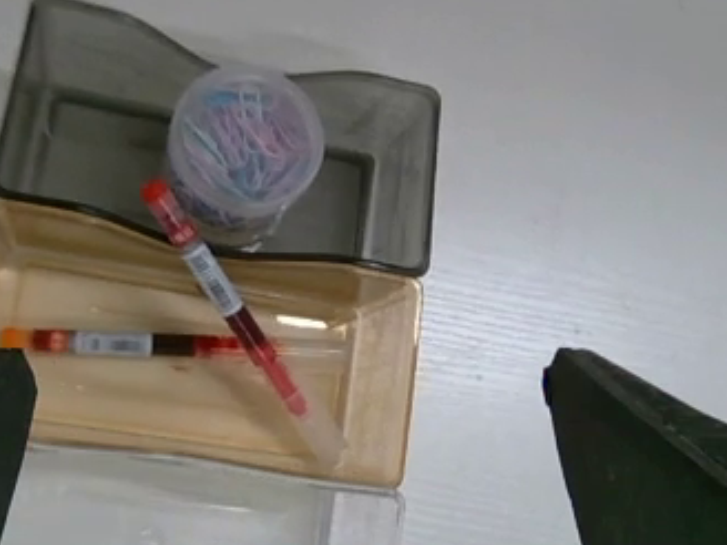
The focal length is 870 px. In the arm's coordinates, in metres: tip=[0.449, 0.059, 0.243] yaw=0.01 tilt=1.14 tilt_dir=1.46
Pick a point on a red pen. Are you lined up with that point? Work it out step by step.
Red pen: at (320, 430)
Spot straight below the gripper: (172, 433)
Offset right in the image ≈ 0.060 m
Offset up in the image ≈ 0.001 m
Image right, in the arm's axes = (cos(yaw), sin(yaw)) = (cos(0.01), sin(0.01)) = (1.000, 0.010)
Image up, in the arm's axes = (-sin(yaw), cos(yaw)) = (-0.010, 1.000)
Move = offset right × image right + offset up × image up = 0.060 × (1.000, 0.010) + 0.001 × (-0.010, 1.000) = (0.060, 0.002) m
Goal = tip + move = (0.449, 0.059) + (0.060, 0.002) = (0.509, 0.061) m
Distance to move = √(0.060² + 0.002²) = 0.060 m
Lined up (within 0.02 m)? 0.060 ≥ 0.02, so no
